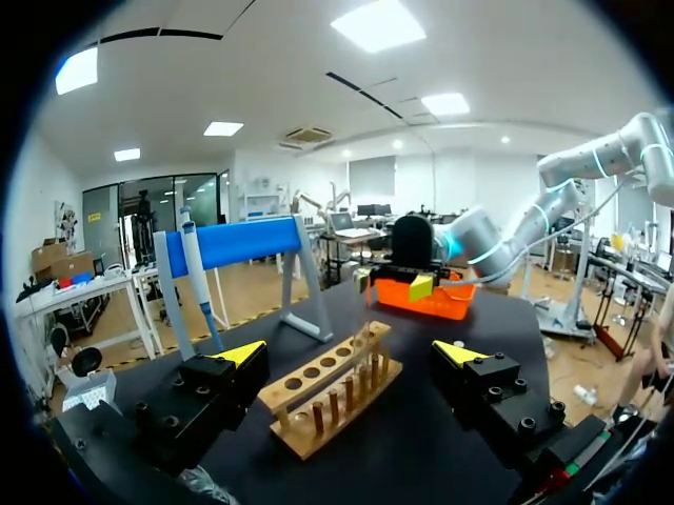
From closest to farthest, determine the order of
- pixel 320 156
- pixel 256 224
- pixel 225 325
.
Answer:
pixel 256 224, pixel 225 325, pixel 320 156

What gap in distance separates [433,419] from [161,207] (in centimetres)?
606.2

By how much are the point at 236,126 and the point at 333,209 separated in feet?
7.220

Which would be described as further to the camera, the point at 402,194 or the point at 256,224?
the point at 402,194

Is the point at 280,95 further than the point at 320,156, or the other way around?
the point at 320,156

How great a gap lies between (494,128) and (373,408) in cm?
423.7

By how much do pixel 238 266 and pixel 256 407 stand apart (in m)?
4.435

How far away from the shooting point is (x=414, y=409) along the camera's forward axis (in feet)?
0.898

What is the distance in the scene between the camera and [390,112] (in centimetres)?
285.7

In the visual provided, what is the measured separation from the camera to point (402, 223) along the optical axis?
0.348 meters

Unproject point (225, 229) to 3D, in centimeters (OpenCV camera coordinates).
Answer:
(-20.4, -5.6, 33.1)

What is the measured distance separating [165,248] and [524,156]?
5.669m

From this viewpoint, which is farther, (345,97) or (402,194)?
(402,194)

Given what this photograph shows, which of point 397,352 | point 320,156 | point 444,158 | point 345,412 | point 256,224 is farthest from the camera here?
point 320,156

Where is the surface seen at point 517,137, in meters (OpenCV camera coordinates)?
(3.064, -2.287, 2.684)

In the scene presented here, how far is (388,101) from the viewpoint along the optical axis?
2.508 metres

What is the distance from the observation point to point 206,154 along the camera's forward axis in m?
3.884

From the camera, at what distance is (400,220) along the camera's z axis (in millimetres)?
349

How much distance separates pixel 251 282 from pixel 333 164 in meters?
4.480

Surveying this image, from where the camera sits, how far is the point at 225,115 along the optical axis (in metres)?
2.385

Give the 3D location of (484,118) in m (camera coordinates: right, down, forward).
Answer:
(2.188, -2.327, 2.518)

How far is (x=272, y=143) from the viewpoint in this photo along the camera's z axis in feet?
13.469

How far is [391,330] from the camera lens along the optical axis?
506 millimetres
